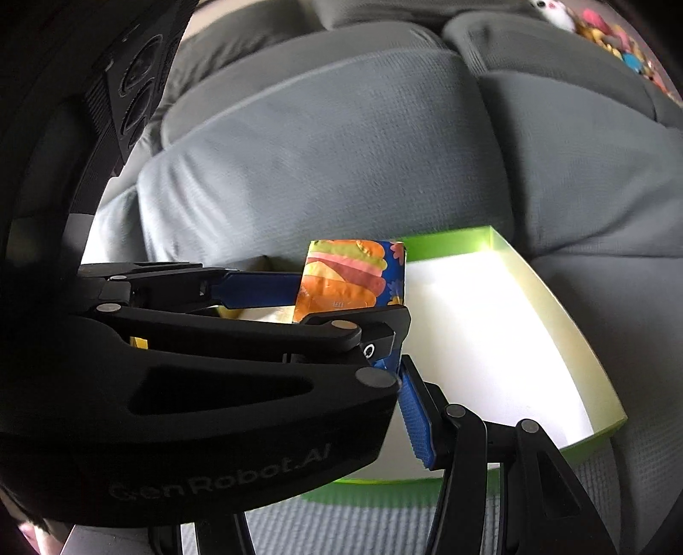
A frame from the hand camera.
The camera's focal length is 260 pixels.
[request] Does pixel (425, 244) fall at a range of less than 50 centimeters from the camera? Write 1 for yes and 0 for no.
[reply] 1
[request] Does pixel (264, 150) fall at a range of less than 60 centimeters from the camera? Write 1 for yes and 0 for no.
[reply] 1
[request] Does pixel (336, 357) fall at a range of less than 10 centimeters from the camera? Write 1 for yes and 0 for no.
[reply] 1
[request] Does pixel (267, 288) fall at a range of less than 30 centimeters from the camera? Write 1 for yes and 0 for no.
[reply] 1
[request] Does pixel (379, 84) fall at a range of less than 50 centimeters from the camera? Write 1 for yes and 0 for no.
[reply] 1
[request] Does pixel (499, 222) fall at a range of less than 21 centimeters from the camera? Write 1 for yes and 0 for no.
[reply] 0
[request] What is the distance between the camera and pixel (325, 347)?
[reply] Roughly 7.4 centimeters.
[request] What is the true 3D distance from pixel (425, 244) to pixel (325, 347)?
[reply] Roughly 26.2 centimeters.
